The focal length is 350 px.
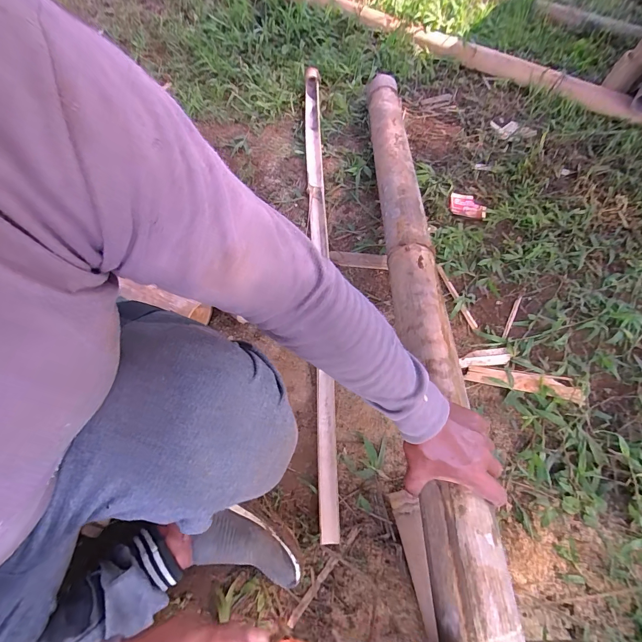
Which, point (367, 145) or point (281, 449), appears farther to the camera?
point (367, 145)

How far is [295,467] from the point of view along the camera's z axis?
612 mm

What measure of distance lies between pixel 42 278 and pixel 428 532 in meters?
0.448

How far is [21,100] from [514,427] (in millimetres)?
754

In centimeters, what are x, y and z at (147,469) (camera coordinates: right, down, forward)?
(-11.8, 10.1, 23.5)

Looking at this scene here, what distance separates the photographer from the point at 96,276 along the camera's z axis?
19.8 centimetres

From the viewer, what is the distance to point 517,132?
1.011 metres

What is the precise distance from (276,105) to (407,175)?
1.828 ft

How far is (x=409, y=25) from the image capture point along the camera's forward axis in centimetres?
119.4

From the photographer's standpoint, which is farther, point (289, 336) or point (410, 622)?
point (410, 622)

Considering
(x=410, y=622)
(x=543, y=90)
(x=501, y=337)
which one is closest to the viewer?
(x=410, y=622)

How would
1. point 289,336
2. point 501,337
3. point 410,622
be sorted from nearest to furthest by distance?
point 289,336
point 410,622
point 501,337

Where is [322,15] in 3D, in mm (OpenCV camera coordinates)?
(5, -1135, 1283)

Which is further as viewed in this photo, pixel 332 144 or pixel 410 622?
pixel 332 144

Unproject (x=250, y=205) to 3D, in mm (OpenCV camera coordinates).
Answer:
(-50, -82, 244)

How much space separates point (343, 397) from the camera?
660mm

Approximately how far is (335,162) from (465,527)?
87.9cm

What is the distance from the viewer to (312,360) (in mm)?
369

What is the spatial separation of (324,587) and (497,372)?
48.2cm

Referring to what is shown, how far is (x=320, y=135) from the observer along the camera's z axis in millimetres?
996

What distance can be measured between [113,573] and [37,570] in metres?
0.100

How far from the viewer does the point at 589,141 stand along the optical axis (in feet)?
3.317

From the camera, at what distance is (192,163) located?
0.199 meters
